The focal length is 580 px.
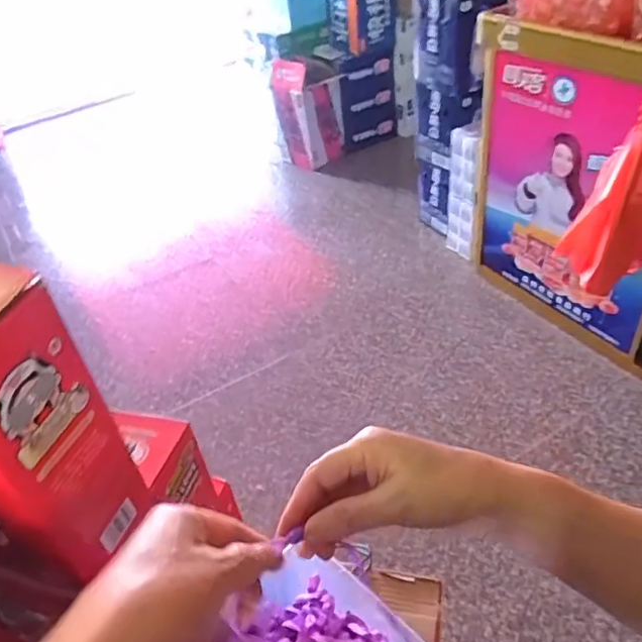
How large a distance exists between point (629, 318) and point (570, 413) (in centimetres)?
30.4

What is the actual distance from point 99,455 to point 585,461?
1132mm

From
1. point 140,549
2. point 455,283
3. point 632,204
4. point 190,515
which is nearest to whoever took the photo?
point 140,549

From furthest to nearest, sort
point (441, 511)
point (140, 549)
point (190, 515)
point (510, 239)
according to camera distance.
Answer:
1. point (510, 239)
2. point (441, 511)
3. point (190, 515)
4. point (140, 549)

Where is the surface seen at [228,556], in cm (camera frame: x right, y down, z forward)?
(-4.5, 11.6, 28.0)

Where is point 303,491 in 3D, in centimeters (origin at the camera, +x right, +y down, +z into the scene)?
(-1.0, 10.2, 34.0)

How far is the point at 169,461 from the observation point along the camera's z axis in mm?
670

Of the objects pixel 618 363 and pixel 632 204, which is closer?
pixel 632 204

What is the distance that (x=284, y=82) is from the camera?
8.475 feet

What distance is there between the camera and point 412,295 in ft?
6.11

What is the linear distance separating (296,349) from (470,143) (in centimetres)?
84.0

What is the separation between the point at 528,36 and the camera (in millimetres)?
1377

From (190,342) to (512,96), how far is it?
115.0cm

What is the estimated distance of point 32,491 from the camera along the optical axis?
0.42 metres

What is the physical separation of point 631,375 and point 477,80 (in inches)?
38.10

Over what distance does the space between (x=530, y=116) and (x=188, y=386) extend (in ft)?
3.83

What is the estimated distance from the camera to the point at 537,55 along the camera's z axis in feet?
4.47

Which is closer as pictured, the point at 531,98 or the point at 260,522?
the point at 260,522

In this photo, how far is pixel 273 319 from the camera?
72.00 inches

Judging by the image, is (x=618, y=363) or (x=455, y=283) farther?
(x=455, y=283)

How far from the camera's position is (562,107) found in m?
1.39

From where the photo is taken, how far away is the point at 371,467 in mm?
340

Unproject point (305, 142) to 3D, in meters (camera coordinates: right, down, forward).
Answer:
(-0.070, -0.809, 2.653)
